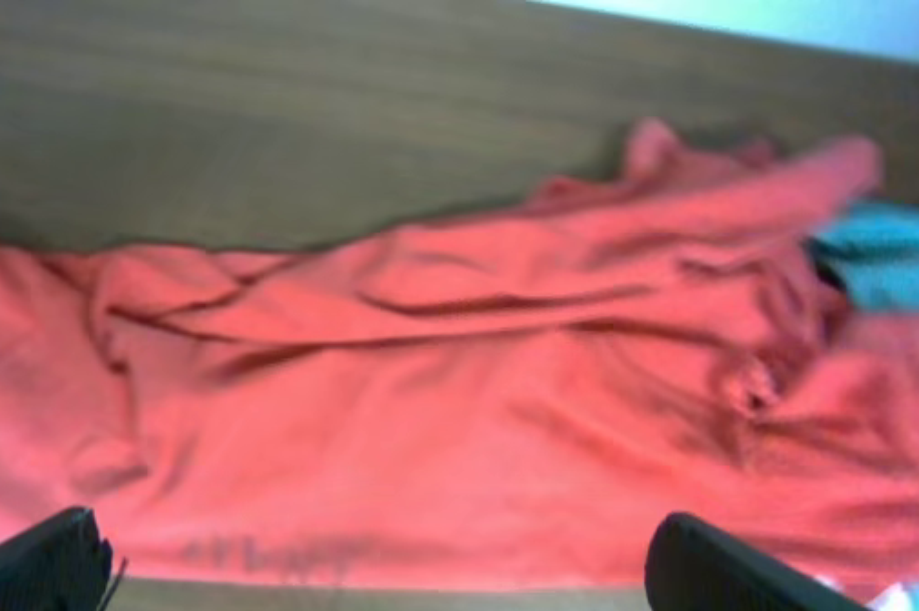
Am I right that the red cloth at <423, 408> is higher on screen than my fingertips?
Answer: Yes.
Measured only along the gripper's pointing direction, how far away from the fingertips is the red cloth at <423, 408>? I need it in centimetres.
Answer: About 25.3 centimetres along the axis.
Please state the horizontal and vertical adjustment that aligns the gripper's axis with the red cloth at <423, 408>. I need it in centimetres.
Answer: You'd move 2.9 centimetres right and 13.5 centimetres down.
